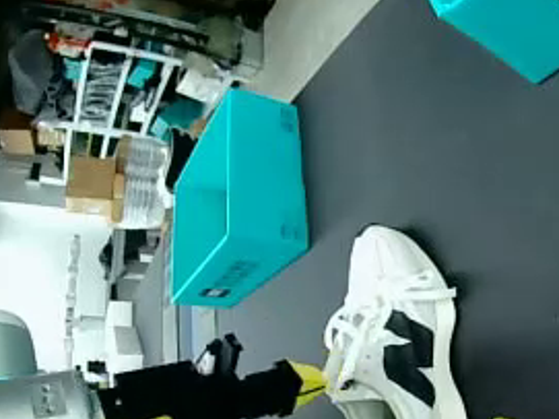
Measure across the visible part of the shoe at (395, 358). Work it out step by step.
Physical size ≈ 12.4 cm
Edges: (326, 366), (449, 353)
Apparent size = √((449 − 326)² + (366 − 353)²) = 124 px
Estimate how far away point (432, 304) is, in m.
0.422
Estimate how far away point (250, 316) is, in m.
0.867
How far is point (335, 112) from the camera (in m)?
0.670
